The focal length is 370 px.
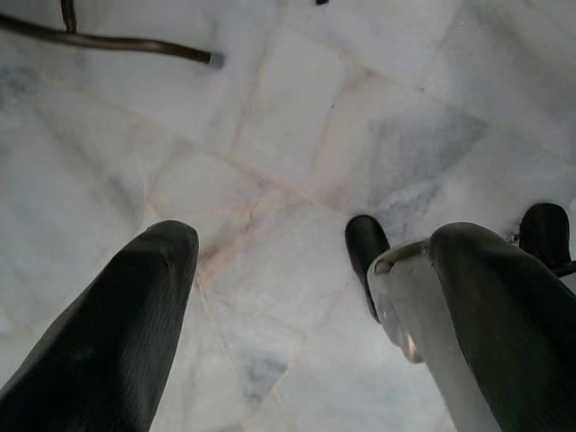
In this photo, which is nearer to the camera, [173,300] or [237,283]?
[173,300]

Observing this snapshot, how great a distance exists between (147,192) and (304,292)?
1.079ft

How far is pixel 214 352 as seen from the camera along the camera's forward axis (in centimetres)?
64.5

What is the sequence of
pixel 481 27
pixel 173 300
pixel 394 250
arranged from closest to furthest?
pixel 173 300, pixel 394 250, pixel 481 27

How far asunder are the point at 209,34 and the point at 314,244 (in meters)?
0.41

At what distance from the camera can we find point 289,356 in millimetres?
634

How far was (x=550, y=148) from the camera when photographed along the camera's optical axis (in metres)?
0.57

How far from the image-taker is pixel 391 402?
62.1 centimetres

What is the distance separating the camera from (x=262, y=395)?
25.24 inches

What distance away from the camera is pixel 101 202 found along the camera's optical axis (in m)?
0.66

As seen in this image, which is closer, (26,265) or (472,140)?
(472,140)

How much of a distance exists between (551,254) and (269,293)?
447 mm

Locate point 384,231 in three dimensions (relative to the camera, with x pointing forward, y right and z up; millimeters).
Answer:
(616, 156, -25)

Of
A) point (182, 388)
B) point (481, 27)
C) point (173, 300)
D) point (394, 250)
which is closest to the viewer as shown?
point (173, 300)

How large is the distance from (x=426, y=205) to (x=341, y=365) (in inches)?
12.07

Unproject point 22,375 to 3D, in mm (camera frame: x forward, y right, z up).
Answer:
(55, -40, -24)

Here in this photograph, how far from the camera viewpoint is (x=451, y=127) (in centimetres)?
59.4

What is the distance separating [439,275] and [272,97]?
577 millimetres

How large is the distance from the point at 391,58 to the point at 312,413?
618 mm

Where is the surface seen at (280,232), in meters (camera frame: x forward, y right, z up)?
(0.632, -0.019, -0.027)

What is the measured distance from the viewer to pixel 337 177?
2.029 feet

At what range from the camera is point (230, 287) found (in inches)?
25.22

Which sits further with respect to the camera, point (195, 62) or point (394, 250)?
point (195, 62)
